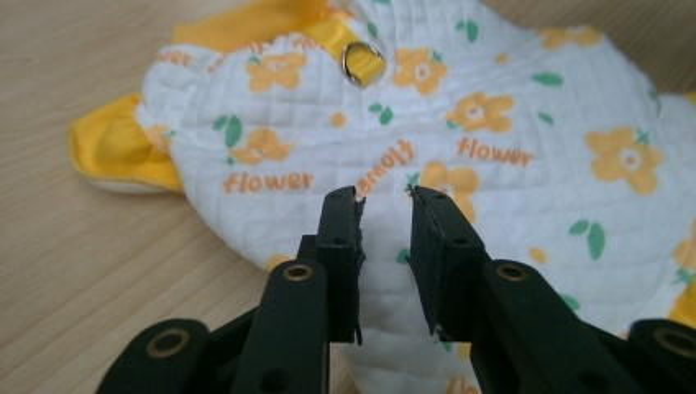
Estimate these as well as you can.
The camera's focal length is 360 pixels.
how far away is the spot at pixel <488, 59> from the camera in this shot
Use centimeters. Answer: 18.4 centimeters.
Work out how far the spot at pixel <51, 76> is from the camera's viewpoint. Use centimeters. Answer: Its depth is about 19.6 centimeters.
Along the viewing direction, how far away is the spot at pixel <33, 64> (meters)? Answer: About 0.200 meters from the camera.
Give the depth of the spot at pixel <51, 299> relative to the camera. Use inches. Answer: I'd say 5.3 inches.
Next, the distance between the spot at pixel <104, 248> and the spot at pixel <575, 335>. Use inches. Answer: Approximately 6.4 inches.
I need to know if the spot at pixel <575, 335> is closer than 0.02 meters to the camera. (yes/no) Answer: No.
